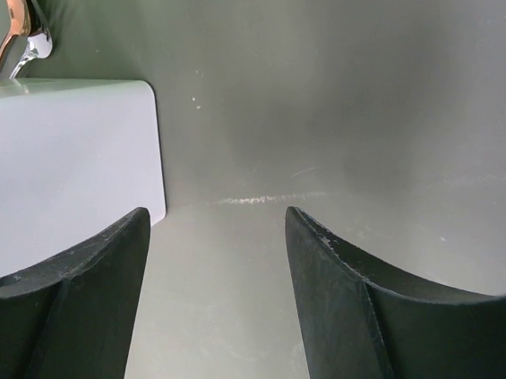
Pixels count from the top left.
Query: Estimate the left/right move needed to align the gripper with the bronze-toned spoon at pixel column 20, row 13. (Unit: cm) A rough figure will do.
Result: left: 13 centimetres
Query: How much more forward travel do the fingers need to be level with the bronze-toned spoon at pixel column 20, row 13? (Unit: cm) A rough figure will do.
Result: 15 centimetres
